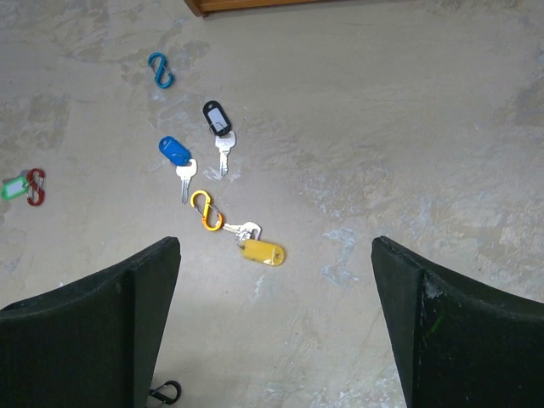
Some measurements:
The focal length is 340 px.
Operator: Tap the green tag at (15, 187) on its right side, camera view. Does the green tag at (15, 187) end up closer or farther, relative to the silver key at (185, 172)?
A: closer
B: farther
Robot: B
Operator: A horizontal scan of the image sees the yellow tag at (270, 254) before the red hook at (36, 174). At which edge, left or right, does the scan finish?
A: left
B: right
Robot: A
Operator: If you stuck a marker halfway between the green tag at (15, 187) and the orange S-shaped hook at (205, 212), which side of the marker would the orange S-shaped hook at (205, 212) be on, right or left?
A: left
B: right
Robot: B
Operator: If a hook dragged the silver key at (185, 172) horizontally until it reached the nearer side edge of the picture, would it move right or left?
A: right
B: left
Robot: B
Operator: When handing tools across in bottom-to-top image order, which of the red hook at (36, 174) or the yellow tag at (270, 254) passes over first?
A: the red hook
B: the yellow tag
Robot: B
